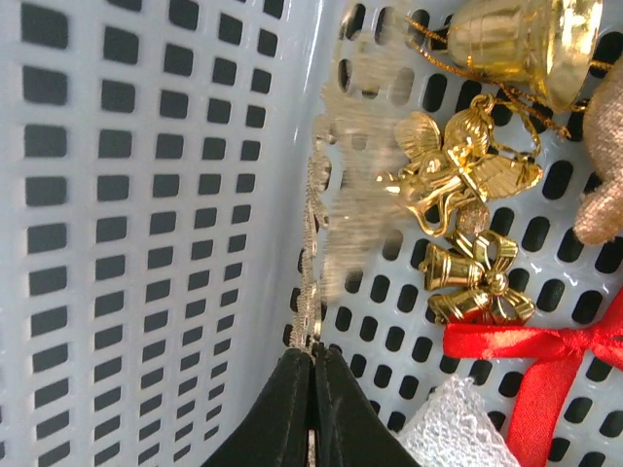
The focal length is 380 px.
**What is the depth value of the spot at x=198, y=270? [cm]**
That's 11.8 centimeters.

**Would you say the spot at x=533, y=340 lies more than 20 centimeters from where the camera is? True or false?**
False

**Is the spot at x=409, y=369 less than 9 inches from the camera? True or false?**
True

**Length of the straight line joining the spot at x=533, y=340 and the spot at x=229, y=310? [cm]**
About 9.6 centimeters.

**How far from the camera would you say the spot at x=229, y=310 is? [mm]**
135 millimeters.

